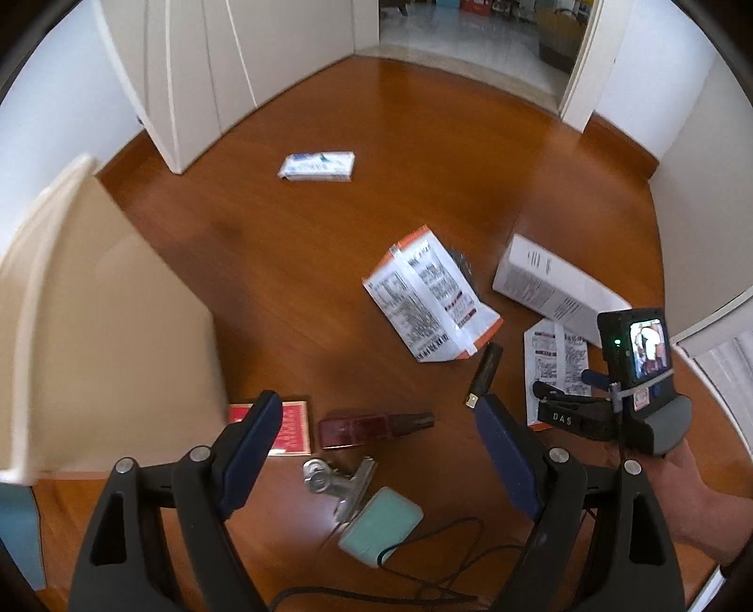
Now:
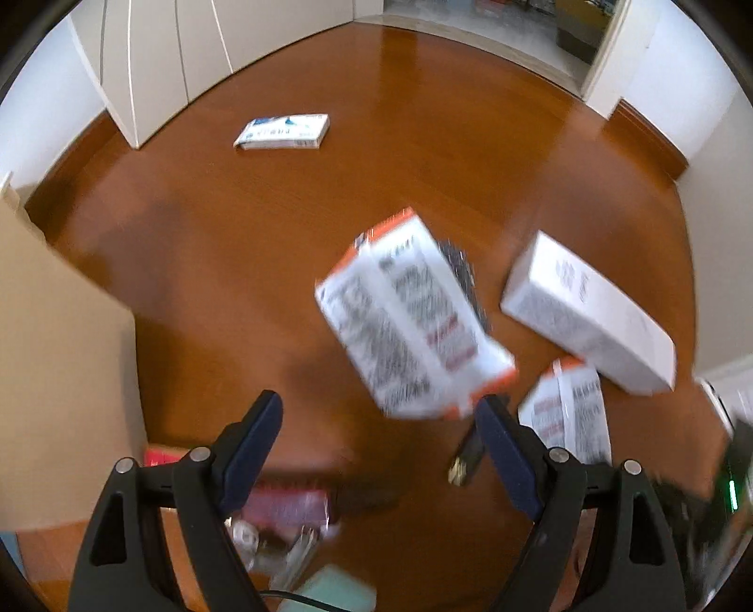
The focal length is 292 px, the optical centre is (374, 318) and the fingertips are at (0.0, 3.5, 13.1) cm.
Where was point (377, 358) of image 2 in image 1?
[411, 323]
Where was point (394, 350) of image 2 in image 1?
[423, 317]
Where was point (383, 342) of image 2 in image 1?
[415, 312]
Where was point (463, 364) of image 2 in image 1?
[469, 319]
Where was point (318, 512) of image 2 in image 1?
[378, 434]
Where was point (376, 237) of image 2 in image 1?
[404, 245]
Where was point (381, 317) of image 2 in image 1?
[413, 296]
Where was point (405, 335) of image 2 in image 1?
[430, 307]
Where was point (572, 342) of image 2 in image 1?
[544, 308]
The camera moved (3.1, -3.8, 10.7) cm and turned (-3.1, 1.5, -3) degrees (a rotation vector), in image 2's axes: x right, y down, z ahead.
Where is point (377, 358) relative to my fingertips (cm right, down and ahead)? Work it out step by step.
Match in image 1: (411, 323)
Lens distortion: small
Without the rotation = (411, 323) rotated by (3.1, -1.5, 3) degrees = (403, 309)
Shift in y = 309 - 358 = -49 px
Pixels from centre = 309 - 318 = -9 px
Depth = (focal length * move down - pixels from centre * move ahead) / shift = (292 * (-3.8) - (-9) * 10.7) / (-49) = (-1109.6 - (-96.3)) / (-49) = -1013.3 / (-49) = 20.7 cm
Right of the camera = (x - centre x) * depth / focal length = (377 - 374) * 20.7 / 292 = 0.2 cm
Down from the camera = (y - centre y) * depth / focal length = (358 - 318) * 20.7 / 292 = 2.8 cm
Offset = (right, down, depth) - fingertips = (0.2, 2.8, 20.7) - (0.0, 3.5, 13.1) = (0.2, -0.7, 7.6) cm
Would closing now pinch that exact spot? no
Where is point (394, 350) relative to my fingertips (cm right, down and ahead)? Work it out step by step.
Match in image 1: (423, 317)
Lens distortion: small
Without the rotation = (423, 317) rotated by (3.1, -1.5, 3) degrees = (416, 304)
Shift in y = 304 - 350 = -46 px
Pixels from centre = 304 - 318 = -14 px
Depth = (focal length * move down - pixels from centre * move ahead) / shift = (292 * (-3.8) - (-14) * 10.7) / (-46) = (-1109.6 - (-149.8)) / (-46) = -959.8 / (-46) = 20.9 cm
Right of the camera = (x - centre x) * depth / focal length = (394 - 374) * 20.9 / 292 = 1.4 cm
Down from the camera = (y - centre y) * depth / focal length = (350 - 318) * 20.9 / 292 = 2.3 cm
Offset = (right, down, depth) - fingertips = (1.4, 2.3, 20.9) - (0.0, 3.5, 13.1) = (1.4, -1.2, 7.8) cm
Would closing now pinch that exact spot? no
